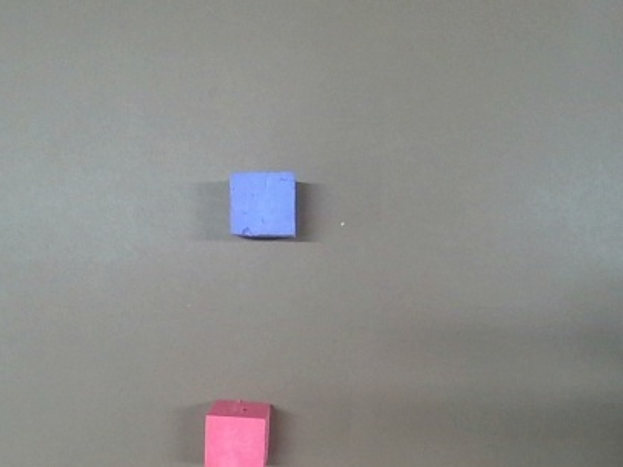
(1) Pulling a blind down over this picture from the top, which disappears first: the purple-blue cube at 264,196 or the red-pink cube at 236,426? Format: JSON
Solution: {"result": "the purple-blue cube"}
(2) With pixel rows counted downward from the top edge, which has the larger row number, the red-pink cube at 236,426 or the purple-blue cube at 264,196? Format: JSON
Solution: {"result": "the red-pink cube"}
